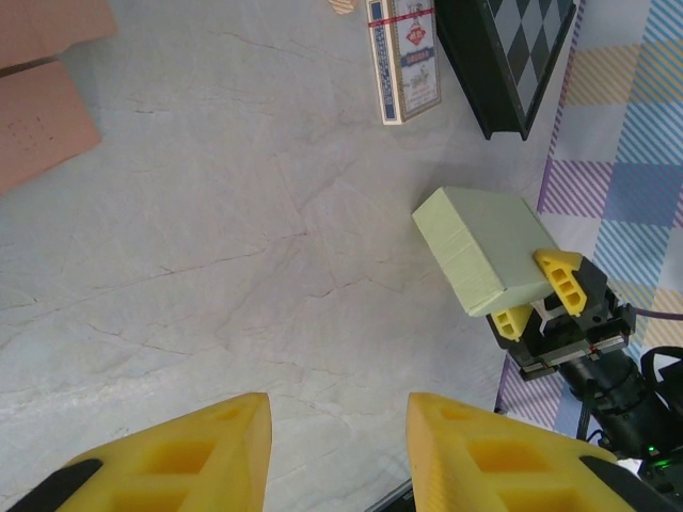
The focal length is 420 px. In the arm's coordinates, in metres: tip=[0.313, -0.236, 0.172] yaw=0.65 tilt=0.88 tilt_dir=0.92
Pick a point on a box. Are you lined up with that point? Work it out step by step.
Box: at (401, 26)
Spot straight below the gripper: (82, 284)
Gap right in the picture ~ 0.211 m
Gap up in the picture ~ 0.142 m
Picture right, in the arm's axes = (cos(yaw), sin(yaw)) = (cos(0.65), sin(0.65)) = (0.796, 0.605)
Picture up, in the arm's axes = (-sin(yaw), cos(yaw)) = (-0.605, 0.796)
Move = gap right * picture right + gap up * picture up = 0.211 * (0.796, 0.605) + 0.142 * (-0.605, 0.796) = (0.082, 0.241) m
Target = tip + move = (0.313, -0.236) + (0.082, 0.241) = (0.395, 0.005) m
Distance to move = sqrt(0.082**2 + 0.241**2) = 0.255 m
Lined up (within 0.02 m)? 0.255 >= 0.02, so no
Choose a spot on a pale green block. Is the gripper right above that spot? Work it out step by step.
Pale green block: at (482, 235)
Spot straight below the gripper: (82, 284)
Gap right in the picture ~ 0.278 m
Gap up in the picture ~ -0.011 m (measured parallel to the ground, though from here the point appears above the landing spot)
Picture right, in the arm's axes = (cos(yaw), sin(yaw)) = (cos(0.65), sin(0.65)) = (0.796, 0.605)
Picture up, in the arm's axes = (-sin(yaw), cos(yaw)) = (-0.605, 0.796)
Move = gap right * picture right + gap up * picture up = 0.278 * (0.796, 0.605) + (-0.011) * (-0.605, 0.796) = (0.228, 0.159) m
Target = tip + move = (0.313, -0.236) + (0.228, 0.159) = (0.541, -0.077) m
Distance to move = sqrt(0.228**2 + 0.159**2) = 0.278 m
Lined up (within 0.02 m)? 0.278 >= 0.02, so no
